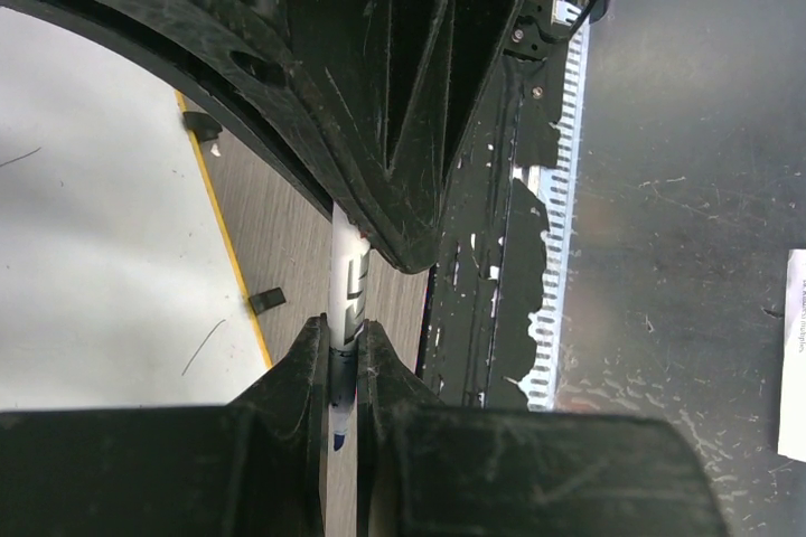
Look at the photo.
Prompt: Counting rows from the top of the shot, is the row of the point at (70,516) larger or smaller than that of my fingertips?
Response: larger

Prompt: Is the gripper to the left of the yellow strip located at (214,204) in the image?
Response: no

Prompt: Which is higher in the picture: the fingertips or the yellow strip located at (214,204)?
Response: the yellow strip located at (214,204)

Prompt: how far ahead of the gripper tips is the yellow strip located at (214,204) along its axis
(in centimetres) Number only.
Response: 18.4

